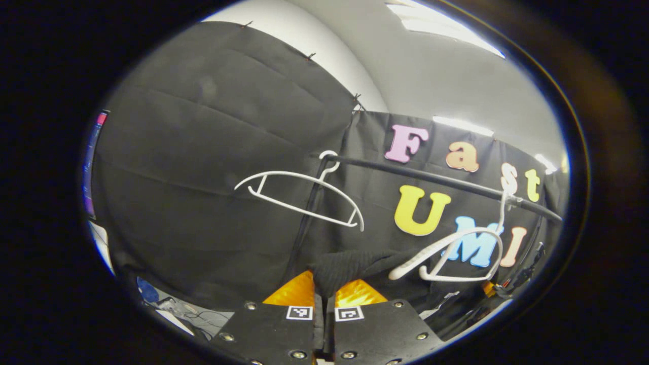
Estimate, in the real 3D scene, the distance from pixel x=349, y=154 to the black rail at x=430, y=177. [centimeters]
Somewhere around 108.5 centimetres.
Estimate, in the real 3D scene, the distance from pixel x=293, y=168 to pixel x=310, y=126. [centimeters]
Somewhere around 36.8 centimetres.
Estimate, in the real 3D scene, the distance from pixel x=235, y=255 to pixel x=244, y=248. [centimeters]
Somewhere around 7.8 centimetres.
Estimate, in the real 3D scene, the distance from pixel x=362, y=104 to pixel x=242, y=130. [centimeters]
Somewhere around 148.2 centimetres.
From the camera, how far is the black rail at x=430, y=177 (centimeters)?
28.0 centimetres from the camera.
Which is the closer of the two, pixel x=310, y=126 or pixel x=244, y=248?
It looks like pixel x=244, y=248 is nearer.
